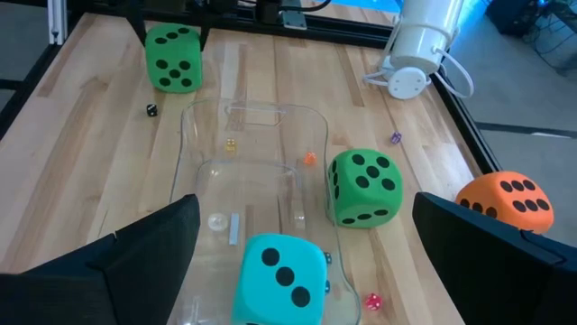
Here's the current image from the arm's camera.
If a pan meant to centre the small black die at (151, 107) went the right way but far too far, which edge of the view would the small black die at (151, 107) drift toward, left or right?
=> right
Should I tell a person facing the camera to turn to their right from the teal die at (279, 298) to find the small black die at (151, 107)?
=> yes
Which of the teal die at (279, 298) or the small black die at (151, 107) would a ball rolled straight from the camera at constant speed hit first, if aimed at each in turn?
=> the teal die
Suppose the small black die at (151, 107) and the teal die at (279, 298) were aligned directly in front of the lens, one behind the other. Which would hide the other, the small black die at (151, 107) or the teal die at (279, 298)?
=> the teal die
